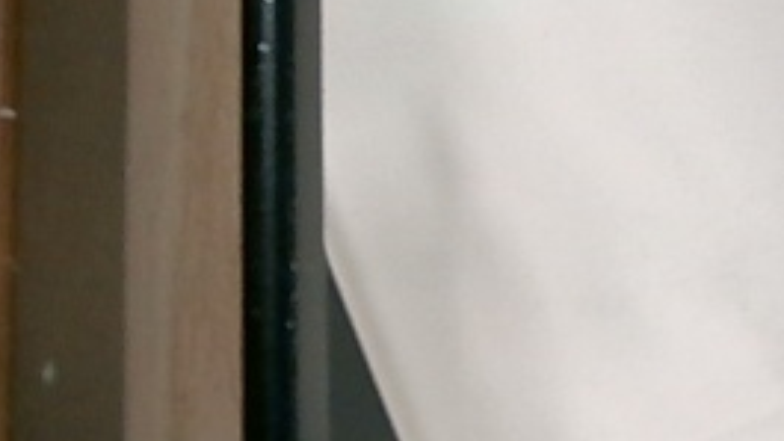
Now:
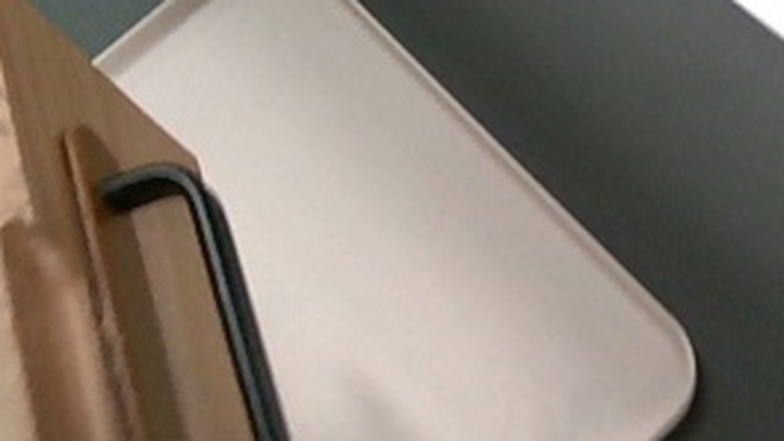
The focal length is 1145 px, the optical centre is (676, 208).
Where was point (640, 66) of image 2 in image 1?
out of view
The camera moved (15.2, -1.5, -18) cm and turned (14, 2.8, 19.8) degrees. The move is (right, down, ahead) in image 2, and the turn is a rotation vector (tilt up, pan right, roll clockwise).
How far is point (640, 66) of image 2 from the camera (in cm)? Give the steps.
In image 1: out of view, so can't triangulate
Depth by eye ≈ 63.2 cm
